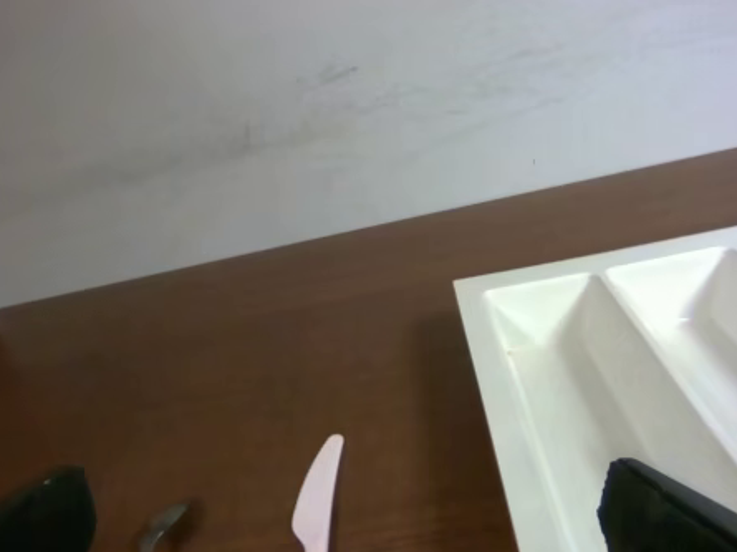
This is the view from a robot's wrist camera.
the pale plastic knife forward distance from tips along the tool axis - 14 centimeters
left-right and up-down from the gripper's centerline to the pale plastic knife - 2 centimeters left / 16 centimeters down
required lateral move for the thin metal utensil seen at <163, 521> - Left
